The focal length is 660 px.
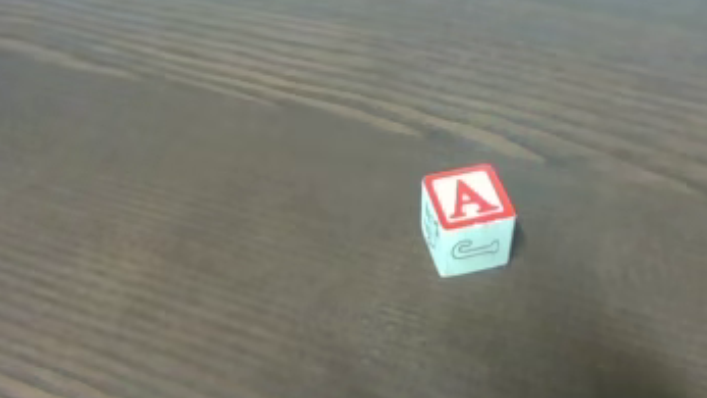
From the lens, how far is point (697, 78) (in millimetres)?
343

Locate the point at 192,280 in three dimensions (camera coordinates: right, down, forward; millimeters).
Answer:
(-63, 33, 273)

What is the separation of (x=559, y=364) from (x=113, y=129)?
23.8cm

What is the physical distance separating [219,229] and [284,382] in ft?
0.26

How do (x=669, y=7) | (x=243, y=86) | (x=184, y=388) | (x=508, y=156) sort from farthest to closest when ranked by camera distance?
(x=669, y=7) > (x=243, y=86) > (x=508, y=156) > (x=184, y=388)

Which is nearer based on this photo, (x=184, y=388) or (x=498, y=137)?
(x=184, y=388)

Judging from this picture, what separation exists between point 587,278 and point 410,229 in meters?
0.08

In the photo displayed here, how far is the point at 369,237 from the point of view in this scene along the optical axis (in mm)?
281

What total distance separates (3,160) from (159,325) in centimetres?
13.1

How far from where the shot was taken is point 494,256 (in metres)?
0.26

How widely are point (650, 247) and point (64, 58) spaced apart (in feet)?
1.05

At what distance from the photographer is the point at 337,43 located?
37.9 centimetres

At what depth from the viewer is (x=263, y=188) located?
30.5 cm

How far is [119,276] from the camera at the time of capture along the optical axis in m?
0.28

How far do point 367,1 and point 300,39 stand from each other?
55 mm

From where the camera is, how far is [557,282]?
25.9cm

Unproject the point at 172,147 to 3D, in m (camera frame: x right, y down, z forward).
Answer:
(-0.085, -0.024, 0.327)

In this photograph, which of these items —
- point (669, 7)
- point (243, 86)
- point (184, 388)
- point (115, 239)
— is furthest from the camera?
point (669, 7)

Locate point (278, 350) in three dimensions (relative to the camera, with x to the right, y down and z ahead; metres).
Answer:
(-0.027, 0.056, 0.248)

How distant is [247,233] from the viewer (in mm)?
288

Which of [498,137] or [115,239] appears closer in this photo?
[115,239]

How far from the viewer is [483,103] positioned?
1.106 ft

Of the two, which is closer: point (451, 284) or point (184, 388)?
point (184, 388)
